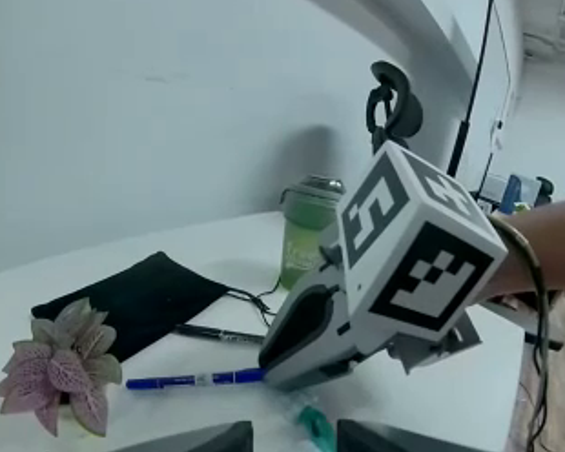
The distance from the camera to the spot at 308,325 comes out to 222mm.
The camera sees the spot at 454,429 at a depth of 174mm.
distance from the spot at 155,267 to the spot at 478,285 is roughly 368mm
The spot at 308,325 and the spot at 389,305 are 115mm apart.
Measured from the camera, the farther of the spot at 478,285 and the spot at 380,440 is the spot at 478,285.
